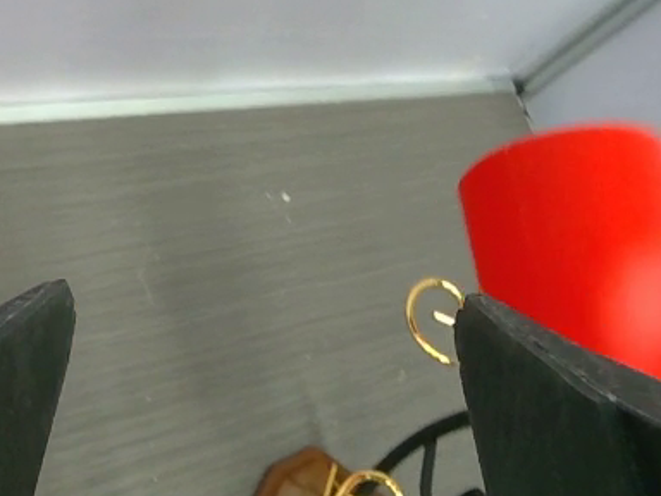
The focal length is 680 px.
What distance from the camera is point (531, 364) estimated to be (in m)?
0.110

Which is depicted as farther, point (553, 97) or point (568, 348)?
point (553, 97)

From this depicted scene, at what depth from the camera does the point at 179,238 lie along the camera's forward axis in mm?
615

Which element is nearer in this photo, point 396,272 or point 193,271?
point 193,271

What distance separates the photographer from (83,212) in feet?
1.900

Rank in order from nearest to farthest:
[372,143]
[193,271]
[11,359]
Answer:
1. [11,359]
2. [193,271]
3. [372,143]

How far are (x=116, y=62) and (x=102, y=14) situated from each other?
0.071m

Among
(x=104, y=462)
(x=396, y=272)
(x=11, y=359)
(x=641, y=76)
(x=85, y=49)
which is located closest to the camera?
(x=11, y=359)

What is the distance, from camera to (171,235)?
0.612 metres

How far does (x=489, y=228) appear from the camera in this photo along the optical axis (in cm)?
26.7

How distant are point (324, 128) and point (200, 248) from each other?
0.213m

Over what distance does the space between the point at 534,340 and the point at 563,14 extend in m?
0.808

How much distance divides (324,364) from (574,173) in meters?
0.426

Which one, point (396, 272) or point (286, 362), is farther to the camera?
point (396, 272)

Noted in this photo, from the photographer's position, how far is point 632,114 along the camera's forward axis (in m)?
0.847

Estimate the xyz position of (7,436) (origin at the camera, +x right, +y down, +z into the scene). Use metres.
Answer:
(-0.054, 0.031, 0.109)

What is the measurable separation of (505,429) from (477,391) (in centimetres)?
1.5

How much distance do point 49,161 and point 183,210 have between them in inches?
5.07

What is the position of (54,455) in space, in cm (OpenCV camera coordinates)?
(-21.1, 15.9, 50.3)

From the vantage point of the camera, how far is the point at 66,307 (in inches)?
5.52

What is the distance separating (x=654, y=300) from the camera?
240mm

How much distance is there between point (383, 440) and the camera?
0.644 m

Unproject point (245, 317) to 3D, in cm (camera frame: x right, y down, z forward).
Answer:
(-7.9, 6.4, 62.0)
